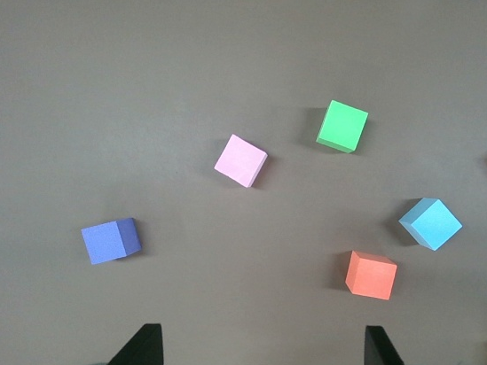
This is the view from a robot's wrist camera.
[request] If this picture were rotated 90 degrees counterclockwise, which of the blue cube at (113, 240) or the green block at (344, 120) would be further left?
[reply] The green block.
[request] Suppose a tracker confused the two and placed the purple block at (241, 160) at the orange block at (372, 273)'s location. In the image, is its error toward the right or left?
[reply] Right.
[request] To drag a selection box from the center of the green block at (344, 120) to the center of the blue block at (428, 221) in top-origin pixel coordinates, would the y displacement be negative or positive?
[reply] Positive.
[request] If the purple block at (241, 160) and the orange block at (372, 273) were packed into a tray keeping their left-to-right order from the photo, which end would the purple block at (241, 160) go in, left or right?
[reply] Left.
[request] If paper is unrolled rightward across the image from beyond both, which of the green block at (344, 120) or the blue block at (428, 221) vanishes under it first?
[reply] The green block.
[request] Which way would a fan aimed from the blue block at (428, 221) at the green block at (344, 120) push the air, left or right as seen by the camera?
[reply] Left.
